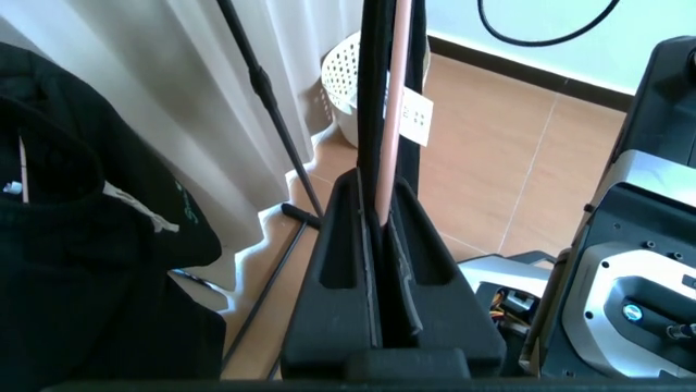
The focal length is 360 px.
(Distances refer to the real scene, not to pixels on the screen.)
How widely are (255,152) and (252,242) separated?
16.32 inches

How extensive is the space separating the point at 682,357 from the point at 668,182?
7.42 inches

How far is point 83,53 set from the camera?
0.533 meters

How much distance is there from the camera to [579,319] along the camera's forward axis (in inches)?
14.52

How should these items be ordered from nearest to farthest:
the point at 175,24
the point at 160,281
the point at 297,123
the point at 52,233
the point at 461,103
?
the point at 52,233, the point at 160,281, the point at 175,24, the point at 297,123, the point at 461,103

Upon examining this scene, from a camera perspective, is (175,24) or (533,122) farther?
(533,122)

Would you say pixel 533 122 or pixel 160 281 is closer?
pixel 160 281

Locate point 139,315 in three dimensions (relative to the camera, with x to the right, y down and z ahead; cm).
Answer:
(-23.7, 13.7, 41.0)

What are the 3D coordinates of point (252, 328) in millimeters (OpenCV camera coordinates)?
(-320, 465, 1256)

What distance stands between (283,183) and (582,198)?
112.9 cm

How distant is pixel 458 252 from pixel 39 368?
1.209 m

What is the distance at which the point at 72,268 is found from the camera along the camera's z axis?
0.331 meters

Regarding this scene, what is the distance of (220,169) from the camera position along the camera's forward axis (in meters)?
1.016

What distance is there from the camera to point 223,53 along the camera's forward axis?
0.753 m

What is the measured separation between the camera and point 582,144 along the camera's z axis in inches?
55.35

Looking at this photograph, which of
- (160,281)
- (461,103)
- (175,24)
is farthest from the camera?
(461,103)

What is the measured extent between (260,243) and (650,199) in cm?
120.7

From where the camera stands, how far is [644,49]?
1185 millimetres

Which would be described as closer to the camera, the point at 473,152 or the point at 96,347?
the point at 96,347

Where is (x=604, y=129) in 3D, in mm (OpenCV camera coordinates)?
(1068, -281, 1416)

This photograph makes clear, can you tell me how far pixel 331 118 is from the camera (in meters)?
1.489

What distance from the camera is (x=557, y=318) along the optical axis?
0.385m

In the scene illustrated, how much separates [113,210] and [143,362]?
0.591ft
